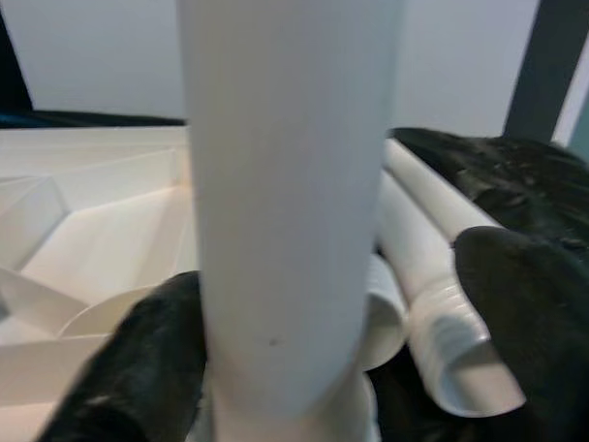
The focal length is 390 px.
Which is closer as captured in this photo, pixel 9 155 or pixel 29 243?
pixel 29 243

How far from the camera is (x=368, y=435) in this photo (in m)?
0.093

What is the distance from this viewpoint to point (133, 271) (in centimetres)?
24.1

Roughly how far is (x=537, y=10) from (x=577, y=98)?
0.143 metres

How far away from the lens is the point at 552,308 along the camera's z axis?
0.214ft

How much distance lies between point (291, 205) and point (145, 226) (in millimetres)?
261

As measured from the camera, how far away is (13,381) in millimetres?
141

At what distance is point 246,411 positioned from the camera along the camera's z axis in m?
0.082

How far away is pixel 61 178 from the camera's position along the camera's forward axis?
316 millimetres

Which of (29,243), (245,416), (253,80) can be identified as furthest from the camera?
(29,243)

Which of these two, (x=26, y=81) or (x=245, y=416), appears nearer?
(x=245, y=416)

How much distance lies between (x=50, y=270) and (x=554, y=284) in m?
0.251

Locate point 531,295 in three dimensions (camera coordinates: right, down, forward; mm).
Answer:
(42, 13, 69)

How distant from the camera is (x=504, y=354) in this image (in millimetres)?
72

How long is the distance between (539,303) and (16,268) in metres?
0.261

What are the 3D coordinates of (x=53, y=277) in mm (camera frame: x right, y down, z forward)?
(-138, 32, 228)

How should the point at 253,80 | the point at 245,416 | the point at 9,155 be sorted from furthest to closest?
1. the point at 9,155
2. the point at 245,416
3. the point at 253,80

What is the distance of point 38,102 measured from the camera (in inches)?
25.14

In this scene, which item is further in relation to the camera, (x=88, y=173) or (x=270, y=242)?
(x=88, y=173)

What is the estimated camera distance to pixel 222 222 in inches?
2.63

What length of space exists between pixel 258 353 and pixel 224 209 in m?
0.029

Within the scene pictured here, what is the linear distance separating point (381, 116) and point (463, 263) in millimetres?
46

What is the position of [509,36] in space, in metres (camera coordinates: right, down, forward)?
(0.290, -0.249, 0.527)
